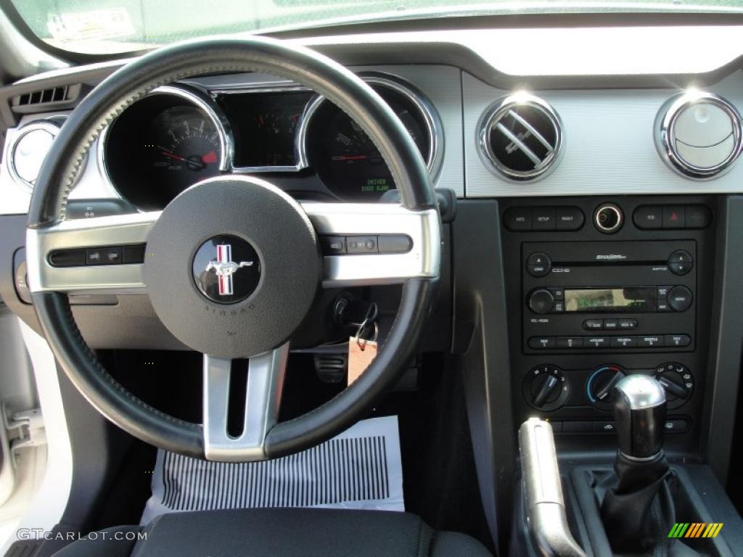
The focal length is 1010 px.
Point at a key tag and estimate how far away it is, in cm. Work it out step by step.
Pixel: (361, 349)
Endpoints: (350, 384), (368, 317)
Size in pixels = sqrt((368 - 350)^2 + (384 - 317)^2) = 69 px
Real size: about 7.0 cm
Distance = focal length * real size / size in pixels = 1010 * 7.0 / 69 = 102.5 cm
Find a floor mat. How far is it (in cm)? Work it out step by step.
Pixel: (289, 476)
Endpoints: (154, 492), (401, 463)
Size in pixels = sqrt((401 - 154)^2 + (492 - 463)^2) = 249 px
Real size: about 34.6 cm
Distance = focal length * real size / size in pixels = 1010 * 34.6 / 249 = 140.3 cm
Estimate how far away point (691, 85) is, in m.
1.165
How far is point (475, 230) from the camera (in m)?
1.180
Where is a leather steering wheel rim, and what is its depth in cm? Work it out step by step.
Pixel: (217, 64)
Endpoints: (202, 456), (241, 40)
Size in pixels = sqrt((241 - 202)^2 + (456 - 40)^2) = 418 px
Real size: about 39.0 cm
Distance = focal length * real size / size in pixels = 1010 * 39.0 / 418 = 94.2 cm
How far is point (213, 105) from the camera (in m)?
1.185
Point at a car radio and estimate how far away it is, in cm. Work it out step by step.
Pixel: (608, 296)
Endpoints: (523, 297), (694, 294)
Size in pixels = sqrt((694 - 523)^2 + (297 - 294)^2) = 171 px
Real size: about 20.8 cm
Distance = focal length * real size / size in pixels = 1010 * 20.8 / 171 = 122.9 cm
